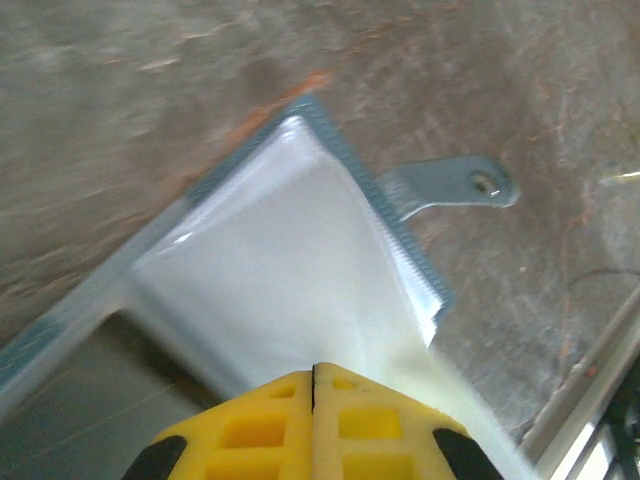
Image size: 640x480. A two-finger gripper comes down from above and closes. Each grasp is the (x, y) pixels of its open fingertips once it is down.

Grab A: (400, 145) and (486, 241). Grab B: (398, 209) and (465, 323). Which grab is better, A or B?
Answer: A

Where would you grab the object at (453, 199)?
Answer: [[438, 236], [444, 146]]

